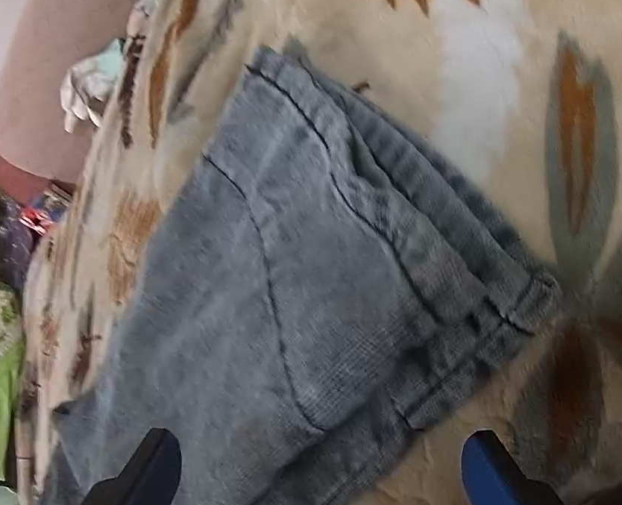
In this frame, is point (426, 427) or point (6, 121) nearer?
point (426, 427)

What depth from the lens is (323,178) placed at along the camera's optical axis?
0.570ft

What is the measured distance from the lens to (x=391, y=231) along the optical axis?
0.455ft

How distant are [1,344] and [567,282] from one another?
2.964 ft

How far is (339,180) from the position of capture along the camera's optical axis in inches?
6.36

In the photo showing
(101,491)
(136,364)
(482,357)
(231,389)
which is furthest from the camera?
(136,364)

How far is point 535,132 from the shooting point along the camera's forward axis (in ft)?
0.43

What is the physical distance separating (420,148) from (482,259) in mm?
51

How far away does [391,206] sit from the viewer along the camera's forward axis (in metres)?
0.14

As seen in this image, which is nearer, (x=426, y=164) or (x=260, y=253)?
(x=426, y=164)

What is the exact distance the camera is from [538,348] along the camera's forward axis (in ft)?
0.41

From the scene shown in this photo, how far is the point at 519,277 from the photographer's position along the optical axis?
0.12m

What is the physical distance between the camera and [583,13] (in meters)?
0.12

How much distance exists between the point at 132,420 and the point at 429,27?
0.28 metres

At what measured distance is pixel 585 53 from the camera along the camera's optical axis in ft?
0.39

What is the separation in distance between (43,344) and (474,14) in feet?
2.50

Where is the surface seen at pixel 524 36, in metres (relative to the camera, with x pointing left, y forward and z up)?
(-0.074, 0.136, 0.078)

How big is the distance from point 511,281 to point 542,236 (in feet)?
0.06

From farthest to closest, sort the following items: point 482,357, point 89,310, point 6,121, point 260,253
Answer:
point 6,121
point 89,310
point 260,253
point 482,357

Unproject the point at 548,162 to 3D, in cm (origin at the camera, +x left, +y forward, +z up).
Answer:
(-7.3, 12.7, 2.9)

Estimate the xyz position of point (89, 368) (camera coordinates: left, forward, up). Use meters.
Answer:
(0.238, 0.439, -0.119)

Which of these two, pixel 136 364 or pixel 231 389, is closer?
pixel 231 389

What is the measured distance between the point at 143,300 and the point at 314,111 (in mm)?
155
